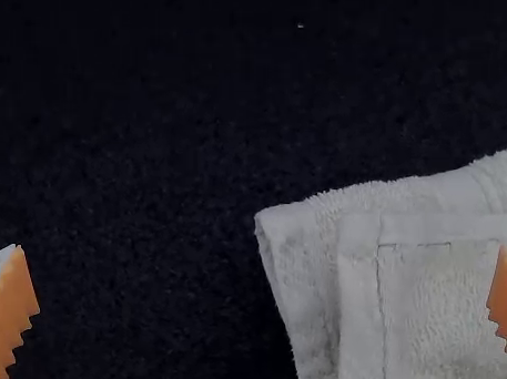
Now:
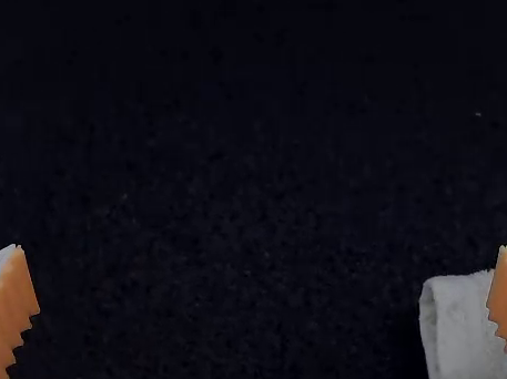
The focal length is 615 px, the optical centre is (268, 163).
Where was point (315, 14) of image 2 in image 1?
out of view
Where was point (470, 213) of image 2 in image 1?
[301, 130]
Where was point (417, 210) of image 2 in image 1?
[240, 136]
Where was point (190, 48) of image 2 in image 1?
[5, 22]
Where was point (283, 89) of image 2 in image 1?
[93, 41]
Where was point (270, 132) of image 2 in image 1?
[82, 87]
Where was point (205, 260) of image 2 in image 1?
[33, 229]
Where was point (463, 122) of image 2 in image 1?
[284, 36]
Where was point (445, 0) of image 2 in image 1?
out of view
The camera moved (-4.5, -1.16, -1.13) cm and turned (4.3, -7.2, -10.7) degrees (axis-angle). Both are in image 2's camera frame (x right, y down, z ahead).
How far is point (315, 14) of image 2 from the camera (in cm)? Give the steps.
Match in image 1: out of view, so can't triangulate
Depth by eye ~ 32.5 cm
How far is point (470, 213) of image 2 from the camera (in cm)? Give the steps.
Match in image 1: (301, 130)
Lens distortion: too large to triangulate
Depth by eye ~ 26.1 cm
